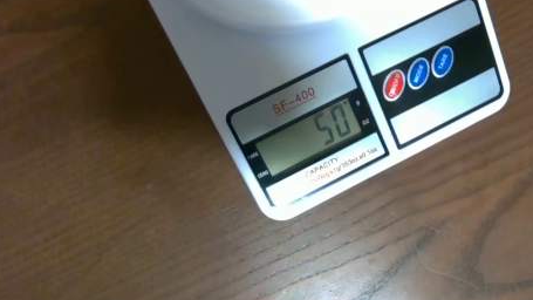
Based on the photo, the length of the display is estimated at 51 millimeters.
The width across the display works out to 18 millimeters.
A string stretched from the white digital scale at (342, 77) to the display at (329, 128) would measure 25 millimeters.
